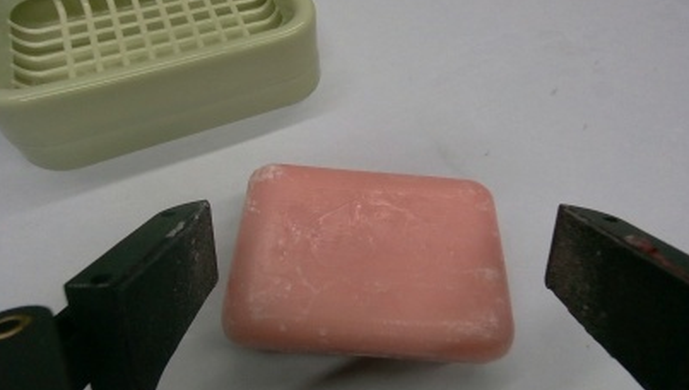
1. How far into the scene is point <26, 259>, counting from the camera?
122 millimetres.
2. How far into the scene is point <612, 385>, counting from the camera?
115 millimetres.
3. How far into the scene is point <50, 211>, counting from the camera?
131 millimetres.
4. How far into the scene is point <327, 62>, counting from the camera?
178 millimetres.
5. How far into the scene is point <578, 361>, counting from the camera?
118 millimetres.
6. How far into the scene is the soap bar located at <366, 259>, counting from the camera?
100 millimetres.
